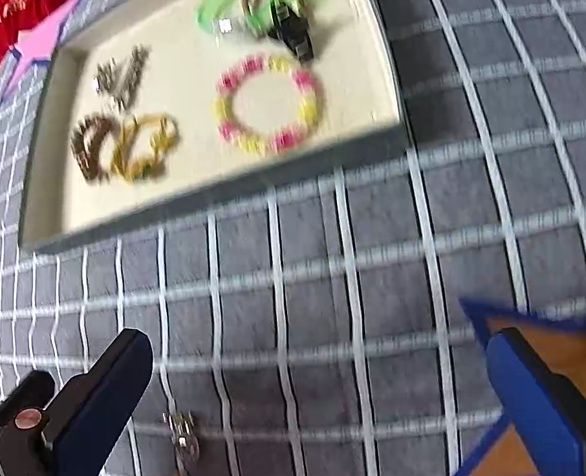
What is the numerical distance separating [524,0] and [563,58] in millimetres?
49

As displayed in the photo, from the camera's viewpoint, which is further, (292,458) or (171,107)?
(171,107)

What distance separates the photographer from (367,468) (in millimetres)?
168

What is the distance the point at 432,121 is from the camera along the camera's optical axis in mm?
190

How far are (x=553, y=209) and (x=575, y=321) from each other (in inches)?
2.14

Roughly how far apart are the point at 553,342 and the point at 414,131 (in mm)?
125

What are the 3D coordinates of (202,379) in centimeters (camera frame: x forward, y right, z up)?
(21.1, -5.2, -7.9)

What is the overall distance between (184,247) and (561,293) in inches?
8.08

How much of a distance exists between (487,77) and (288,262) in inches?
5.75

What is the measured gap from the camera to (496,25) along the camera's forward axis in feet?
0.611

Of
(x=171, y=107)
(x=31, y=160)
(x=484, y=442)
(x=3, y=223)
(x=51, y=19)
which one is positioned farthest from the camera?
(x=51, y=19)

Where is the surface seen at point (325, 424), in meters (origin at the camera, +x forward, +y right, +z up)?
(0.180, 0.015, -0.092)

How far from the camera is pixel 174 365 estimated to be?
22.0cm

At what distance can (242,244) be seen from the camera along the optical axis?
0.218 m

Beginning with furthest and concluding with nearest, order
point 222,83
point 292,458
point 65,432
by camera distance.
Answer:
1. point 222,83
2. point 292,458
3. point 65,432

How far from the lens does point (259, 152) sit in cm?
22.1

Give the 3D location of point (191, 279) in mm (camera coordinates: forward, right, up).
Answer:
(226, -59, -24)

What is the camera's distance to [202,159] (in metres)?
0.238

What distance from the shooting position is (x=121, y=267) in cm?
25.1

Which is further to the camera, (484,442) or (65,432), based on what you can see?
(484,442)

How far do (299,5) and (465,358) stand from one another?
23.2cm

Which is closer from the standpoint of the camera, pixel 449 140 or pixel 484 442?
pixel 484 442

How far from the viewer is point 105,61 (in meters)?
0.313
